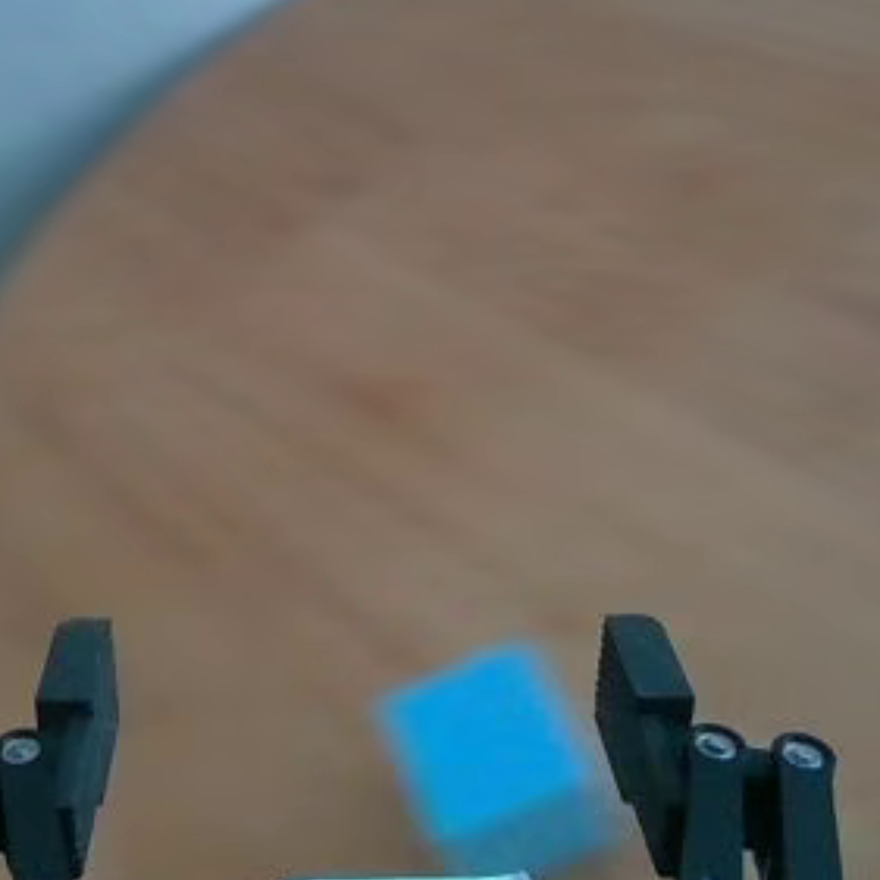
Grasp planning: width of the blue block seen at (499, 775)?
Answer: about 3.1 centimeters
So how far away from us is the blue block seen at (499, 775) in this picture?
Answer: about 21.8 centimeters
